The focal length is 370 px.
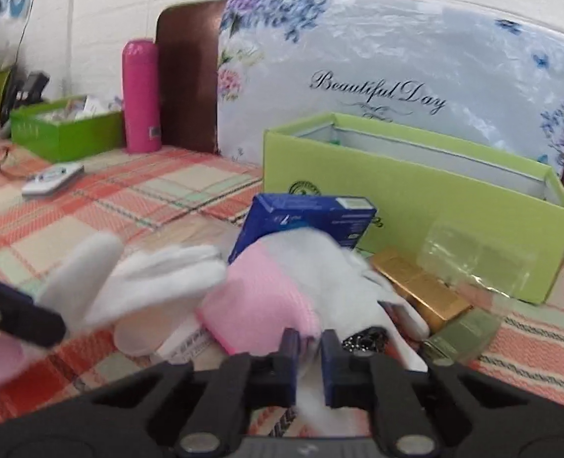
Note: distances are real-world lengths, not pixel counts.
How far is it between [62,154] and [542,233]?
0.632m

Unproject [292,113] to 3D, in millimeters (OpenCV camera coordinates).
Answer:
(13, -158, 487)

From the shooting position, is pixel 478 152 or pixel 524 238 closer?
pixel 524 238

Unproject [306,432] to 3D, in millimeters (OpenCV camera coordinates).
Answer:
(11, 101, 164)

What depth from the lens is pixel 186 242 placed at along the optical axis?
30.3 cm

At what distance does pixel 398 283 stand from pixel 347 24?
1.089ft

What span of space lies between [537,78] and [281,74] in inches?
12.82

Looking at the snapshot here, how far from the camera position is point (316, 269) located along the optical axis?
7.97 inches

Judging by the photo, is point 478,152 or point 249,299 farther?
point 478,152

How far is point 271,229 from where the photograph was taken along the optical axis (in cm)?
21.7

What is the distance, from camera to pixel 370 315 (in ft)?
0.531

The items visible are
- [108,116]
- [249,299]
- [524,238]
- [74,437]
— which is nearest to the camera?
[74,437]

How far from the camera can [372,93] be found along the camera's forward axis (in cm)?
41.9

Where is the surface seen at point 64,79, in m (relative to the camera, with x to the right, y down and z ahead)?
(-0.584, -0.403, 0.795)

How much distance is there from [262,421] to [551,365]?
203 mm

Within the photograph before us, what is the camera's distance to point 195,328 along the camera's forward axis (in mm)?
194

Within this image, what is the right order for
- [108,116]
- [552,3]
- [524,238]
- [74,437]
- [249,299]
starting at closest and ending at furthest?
[74,437]
[249,299]
[524,238]
[552,3]
[108,116]

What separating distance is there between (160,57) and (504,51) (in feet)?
1.771

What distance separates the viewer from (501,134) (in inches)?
13.92

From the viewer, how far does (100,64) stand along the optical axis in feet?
2.297

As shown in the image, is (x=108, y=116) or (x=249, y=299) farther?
(x=108, y=116)

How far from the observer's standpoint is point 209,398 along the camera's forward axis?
0.071m

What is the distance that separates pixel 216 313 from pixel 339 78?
35.5cm
